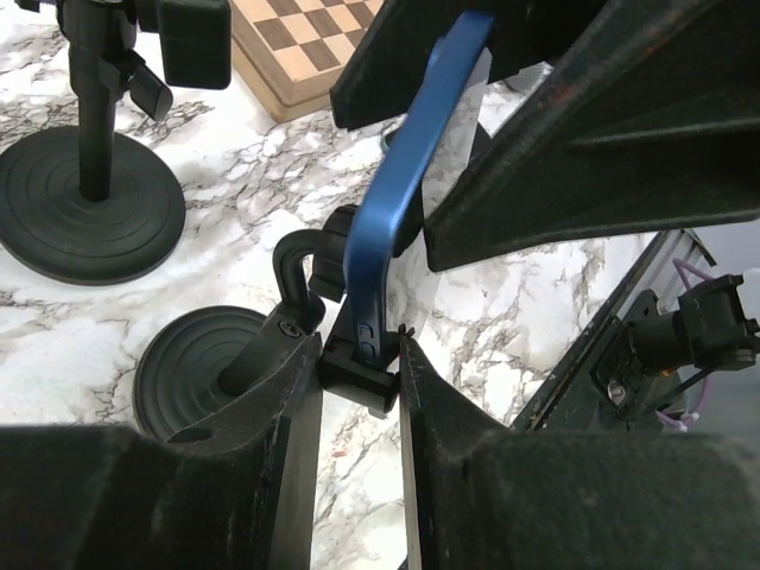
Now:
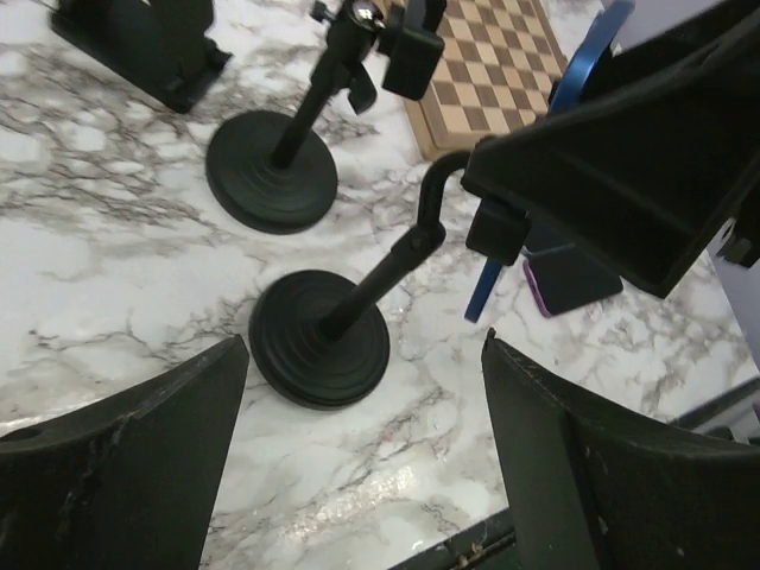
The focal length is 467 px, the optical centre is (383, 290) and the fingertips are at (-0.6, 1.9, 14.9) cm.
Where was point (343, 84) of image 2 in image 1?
[120, 86]
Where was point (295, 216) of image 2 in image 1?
[143, 252]
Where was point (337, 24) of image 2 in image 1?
[66, 6]
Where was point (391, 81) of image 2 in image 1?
[175, 72]
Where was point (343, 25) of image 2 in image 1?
[75, 6]
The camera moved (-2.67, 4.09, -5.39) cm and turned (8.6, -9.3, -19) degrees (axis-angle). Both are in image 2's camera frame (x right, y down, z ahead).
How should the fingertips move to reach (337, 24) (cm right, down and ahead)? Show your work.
Match in image 1: (66, 6)
Lens distortion: small
Without the rotation = (66, 6) rotated by (-8.6, 9.3, 19) degrees = (265, 48)
Disparity in x = 265 - 337 = -72 px
Pixels from centre = 265 - 383 = -118 px
Depth = (focal length * move right - pixels from centre * move ahead) / disparity = (467 * (-2.67) - (-118) * (-5.39)) / (-72) = (-1246.89 - 636.02) / (-72) = -1882.91 / (-72) = 26.2 cm
Right of the camera ~ -2.6 cm
Down from the camera ~ -15.1 cm
Offset = (right, down, depth) - fingertips = (-2.6, -15.1, 26.2) - (-0.6, 1.9, 14.9) = (-2.0, -17.0, 11.3) cm
Would the fingertips close on that exact spot? no
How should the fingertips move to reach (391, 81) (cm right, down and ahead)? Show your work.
Match in image 1: (175, 72)
Lens distortion: small
Without the rotation = (175, 72) rotated by (-8.6, 9.3, 19) degrees = (330, 121)
Disparity in x = 330 - 391 = -61 px
Pixels from centre = 330 - 383 = -53 px
Depth = (focal length * move right - pixels from centre * move ahead) / disparity = (467 * (-2.67) - (-53) * (-5.39)) / (-61) = (-1246.89 - 285.67) / (-61) = -1532.56 / (-61) = 25.1 cm
Right of the camera = (x - centre x) * depth / focal length = (391 - 383) * 25.1 / 467 = 0.4 cm
Down from the camera = (y - centre y) * depth / focal length = (81 - 290) * 25.1 / 467 = -11.2 cm
Offset = (right, down, depth) - fingertips = (0.4, -11.2, 25.1) - (-0.6, 1.9, 14.9) = (1.0, -13.1, 10.2) cm
Would the fingertips close on that exact spot? no
